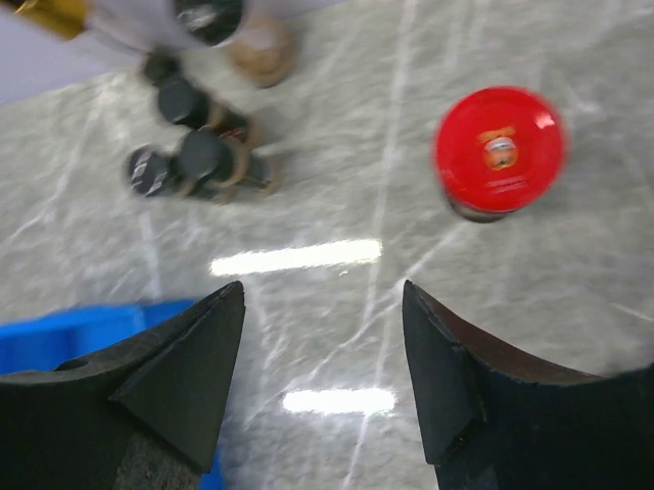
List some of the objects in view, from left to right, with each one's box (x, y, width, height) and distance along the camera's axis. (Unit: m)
1. blue plastic bin: [0, 300, 223, 190], 0.442 m
2. small bottle with black cap: [126, 145, 111, 59], 0.309 m
3. small bottle with black cap: [157, 75, 105, 73], 0.304 m
4. small bottle with black cap: [177, 128, 105, 67], 0.294 m
5. red lid jar: [433, 87, 132, 136], 0.208 m

